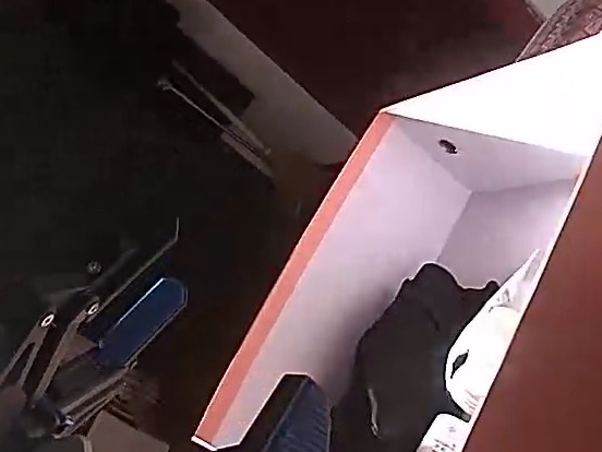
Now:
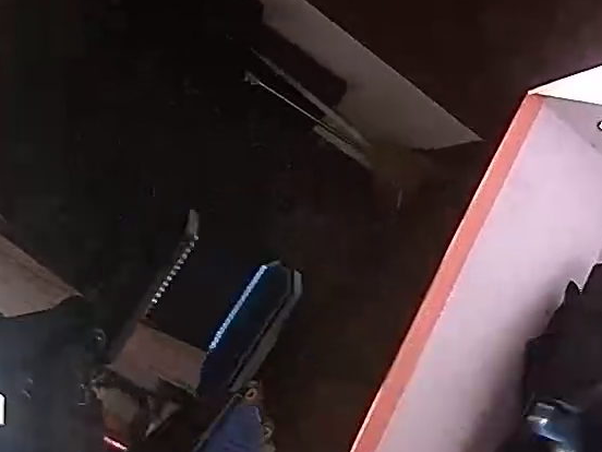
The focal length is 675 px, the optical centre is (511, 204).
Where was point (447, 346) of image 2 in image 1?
[293, 329]
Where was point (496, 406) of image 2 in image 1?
[332, 383]
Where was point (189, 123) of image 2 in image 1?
[102, 123]
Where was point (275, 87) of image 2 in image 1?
[186, 94]
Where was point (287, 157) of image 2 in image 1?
[193, 163]
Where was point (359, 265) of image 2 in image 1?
[257, 273]
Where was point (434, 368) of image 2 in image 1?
[280, 347]
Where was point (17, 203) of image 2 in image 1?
out of view
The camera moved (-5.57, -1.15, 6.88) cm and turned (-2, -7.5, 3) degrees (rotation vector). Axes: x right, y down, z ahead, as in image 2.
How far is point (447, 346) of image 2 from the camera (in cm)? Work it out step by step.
Match in image 1: (293, 329)
Lens distortion: too large to triangulate
Depth ≈ 46.5 cm
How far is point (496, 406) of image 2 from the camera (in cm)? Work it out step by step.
Match in image 1: (332, 383)
Lens distortion: too large to triangulate
Depth ≈ 47.9 cm
